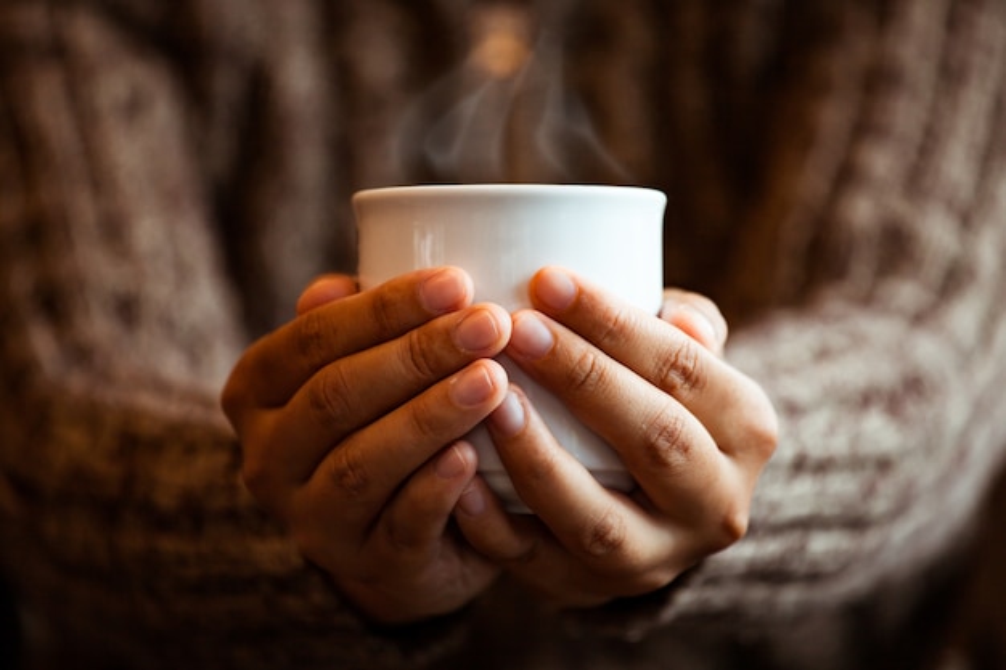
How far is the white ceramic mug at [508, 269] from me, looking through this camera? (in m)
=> About 0.419 m from the camera.
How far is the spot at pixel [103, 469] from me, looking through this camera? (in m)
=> About 0.566 m from the camera.
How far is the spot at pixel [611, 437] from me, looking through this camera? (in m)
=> About 0.435 m from the camera.
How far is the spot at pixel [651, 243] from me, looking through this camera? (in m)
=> About 0.439 m from the camera.
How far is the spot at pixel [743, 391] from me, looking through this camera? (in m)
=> About 0.460 m from the camera.
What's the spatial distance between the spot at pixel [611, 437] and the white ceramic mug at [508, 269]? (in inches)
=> Around 2.3 in, point to point.
